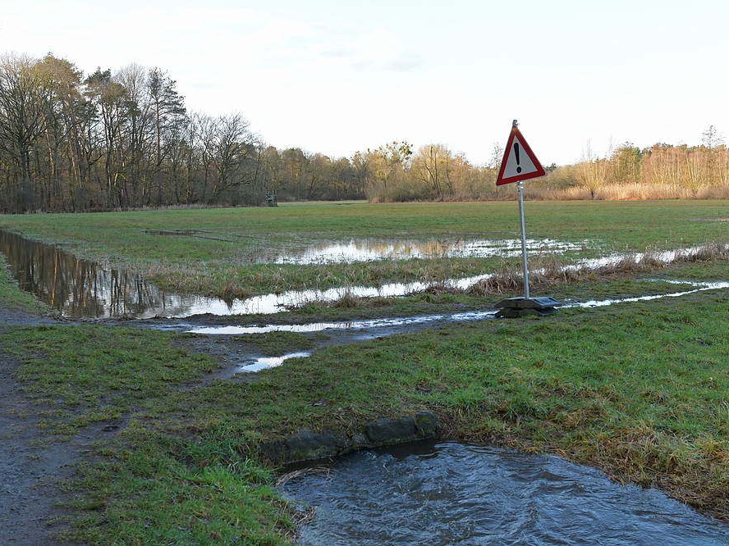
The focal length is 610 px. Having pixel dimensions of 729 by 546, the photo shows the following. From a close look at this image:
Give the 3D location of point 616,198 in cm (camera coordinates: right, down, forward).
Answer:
(2675, -787, 6453)

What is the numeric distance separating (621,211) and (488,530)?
4091 centimetres

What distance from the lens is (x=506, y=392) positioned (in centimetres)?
610

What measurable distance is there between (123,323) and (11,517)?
7283 millimetres

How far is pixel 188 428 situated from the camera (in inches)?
209

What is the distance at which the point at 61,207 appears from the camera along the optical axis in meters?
65.3

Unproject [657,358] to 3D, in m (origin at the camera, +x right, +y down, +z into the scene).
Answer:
(3.30, 0.97, 6.86)

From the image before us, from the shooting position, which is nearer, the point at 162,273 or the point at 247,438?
the point at 247,438

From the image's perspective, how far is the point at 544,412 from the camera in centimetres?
566

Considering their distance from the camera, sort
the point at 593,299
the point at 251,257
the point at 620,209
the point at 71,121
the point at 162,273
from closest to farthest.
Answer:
1. the point at 593,299
2. the point at 162,273
3. the point at 251,257
4. the point at 620,209
5. the point at 71,121

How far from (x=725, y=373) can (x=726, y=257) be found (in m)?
12.7

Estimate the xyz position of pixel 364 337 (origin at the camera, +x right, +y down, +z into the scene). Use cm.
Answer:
(1, 96, 914)

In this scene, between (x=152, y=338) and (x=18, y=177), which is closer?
(x=152, y=338)

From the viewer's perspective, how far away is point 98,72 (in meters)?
66.4

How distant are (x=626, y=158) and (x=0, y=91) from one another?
70640 millimetres

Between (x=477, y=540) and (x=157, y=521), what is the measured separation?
2.02m

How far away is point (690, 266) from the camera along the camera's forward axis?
15.5m

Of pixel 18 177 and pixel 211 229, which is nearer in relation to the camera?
pixel 211 229

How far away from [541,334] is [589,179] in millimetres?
70633

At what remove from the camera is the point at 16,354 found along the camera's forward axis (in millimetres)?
7853

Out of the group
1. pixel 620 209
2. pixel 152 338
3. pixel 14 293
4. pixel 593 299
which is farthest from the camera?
pixel 620 209

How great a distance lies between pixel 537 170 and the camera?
9.44 m

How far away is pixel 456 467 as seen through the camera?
196 inches
